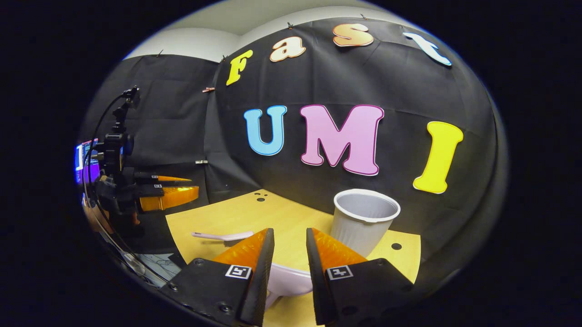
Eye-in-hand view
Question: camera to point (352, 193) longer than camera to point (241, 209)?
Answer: No

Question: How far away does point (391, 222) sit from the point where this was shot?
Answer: Around 35.0 centimetres

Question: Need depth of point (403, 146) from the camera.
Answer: Around 42.1 centimetres

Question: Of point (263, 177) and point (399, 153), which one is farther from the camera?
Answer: Point (263, 177)

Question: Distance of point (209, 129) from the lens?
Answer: Around 106.5 centimetres

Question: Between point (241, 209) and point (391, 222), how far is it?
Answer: Around 80.3 centimetres

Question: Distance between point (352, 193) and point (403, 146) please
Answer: Around 30.3 centimetres

